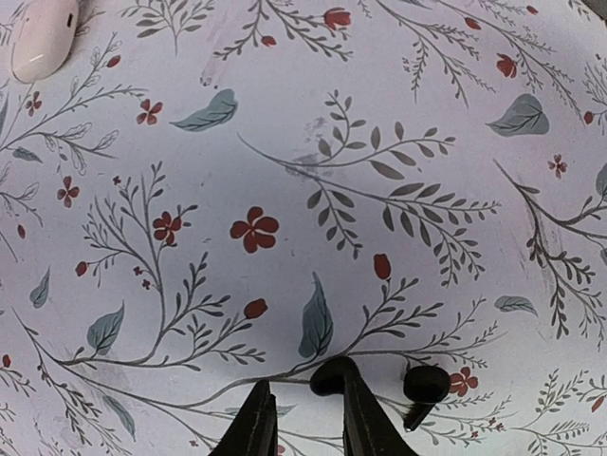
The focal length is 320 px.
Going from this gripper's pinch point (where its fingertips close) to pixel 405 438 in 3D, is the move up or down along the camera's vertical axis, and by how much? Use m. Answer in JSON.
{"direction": "down", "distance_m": 0.038}

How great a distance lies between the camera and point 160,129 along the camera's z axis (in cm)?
11.9

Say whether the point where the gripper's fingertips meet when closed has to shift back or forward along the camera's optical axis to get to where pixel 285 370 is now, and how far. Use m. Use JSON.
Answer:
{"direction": "forward", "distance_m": 0.023}

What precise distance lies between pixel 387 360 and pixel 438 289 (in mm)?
33

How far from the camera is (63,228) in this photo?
4.79 inches

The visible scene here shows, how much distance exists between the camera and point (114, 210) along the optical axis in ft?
0.39

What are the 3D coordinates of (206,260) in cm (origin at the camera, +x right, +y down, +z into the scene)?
(-3.7, 1.3, 11.8)

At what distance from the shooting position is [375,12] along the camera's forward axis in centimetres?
11.5

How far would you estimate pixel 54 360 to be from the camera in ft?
0.40

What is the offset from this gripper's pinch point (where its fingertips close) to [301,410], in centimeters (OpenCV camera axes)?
(-0.3, 2.2, 2.2)

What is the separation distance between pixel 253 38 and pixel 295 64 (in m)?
0.02

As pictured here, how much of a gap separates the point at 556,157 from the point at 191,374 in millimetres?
182

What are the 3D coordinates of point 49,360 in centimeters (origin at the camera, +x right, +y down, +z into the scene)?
(-13.3, 7.0, 12.2)

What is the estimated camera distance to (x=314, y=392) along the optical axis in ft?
0.38

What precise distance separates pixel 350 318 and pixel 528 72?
134mm

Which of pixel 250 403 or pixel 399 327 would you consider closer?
pixel 250 403

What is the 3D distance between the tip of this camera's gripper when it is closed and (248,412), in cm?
2.7

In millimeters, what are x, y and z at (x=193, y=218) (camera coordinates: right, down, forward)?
(-42, -3, 118)

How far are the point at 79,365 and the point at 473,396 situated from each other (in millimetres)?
182

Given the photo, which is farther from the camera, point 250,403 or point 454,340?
point 454,340

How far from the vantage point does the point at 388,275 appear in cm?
11.4

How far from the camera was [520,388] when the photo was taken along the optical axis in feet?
0.36

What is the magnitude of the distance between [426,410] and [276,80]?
144 millimetres

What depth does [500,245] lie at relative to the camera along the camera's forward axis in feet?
0.37
